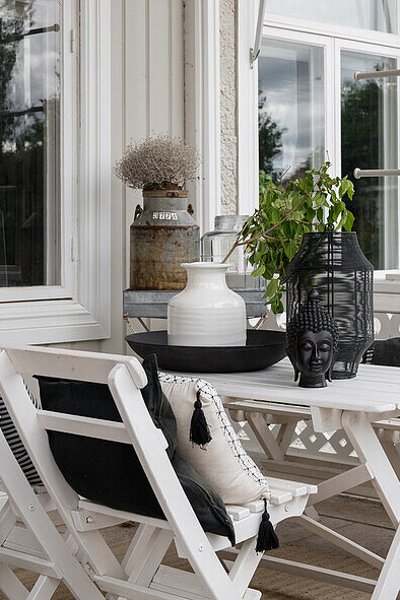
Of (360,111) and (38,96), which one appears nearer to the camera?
(38,96)

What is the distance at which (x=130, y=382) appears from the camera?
2339 millimetres

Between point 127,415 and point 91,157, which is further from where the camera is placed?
point 91,157

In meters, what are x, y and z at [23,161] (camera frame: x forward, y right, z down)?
(4.55, -0.73, -0.57)

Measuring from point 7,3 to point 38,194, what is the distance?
0.79 metres

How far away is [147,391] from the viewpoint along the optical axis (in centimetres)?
247

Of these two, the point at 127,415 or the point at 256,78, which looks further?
the point at 256,78

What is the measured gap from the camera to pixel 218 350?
3.24 m

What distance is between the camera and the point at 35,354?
2.57 m

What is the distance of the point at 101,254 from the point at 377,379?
76.1 inches

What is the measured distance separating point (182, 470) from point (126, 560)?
477 mm

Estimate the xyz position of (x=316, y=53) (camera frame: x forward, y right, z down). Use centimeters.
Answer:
(632, 68, -144)

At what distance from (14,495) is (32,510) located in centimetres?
7

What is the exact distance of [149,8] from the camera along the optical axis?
4939 mm

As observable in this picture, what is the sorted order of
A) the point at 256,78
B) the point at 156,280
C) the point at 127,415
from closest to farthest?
the point at 127,415
the point at 156,280
the point at 256,78

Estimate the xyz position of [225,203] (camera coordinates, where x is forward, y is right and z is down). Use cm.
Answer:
(562, 13, -49)

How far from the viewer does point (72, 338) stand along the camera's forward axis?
4680 millimetres

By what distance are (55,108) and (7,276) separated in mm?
748

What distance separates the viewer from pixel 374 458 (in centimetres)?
286

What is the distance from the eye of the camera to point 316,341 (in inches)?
117

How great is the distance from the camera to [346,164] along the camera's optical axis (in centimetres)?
656

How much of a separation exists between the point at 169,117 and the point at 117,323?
3.25ft

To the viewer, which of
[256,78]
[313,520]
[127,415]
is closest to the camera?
[127,415]
